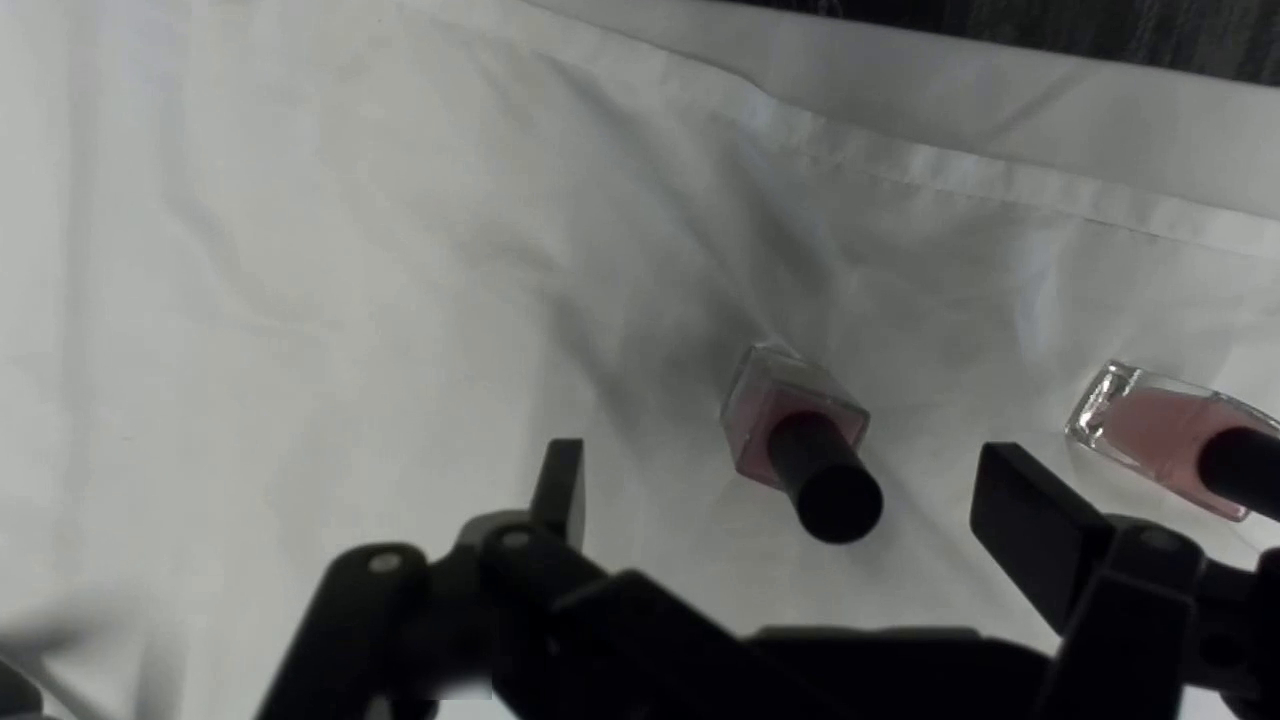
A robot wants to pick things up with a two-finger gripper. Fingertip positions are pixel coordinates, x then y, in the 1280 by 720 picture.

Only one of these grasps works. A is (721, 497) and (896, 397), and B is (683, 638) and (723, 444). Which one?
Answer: A

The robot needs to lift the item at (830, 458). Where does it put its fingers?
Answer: [[736, 496], [883, 403]]

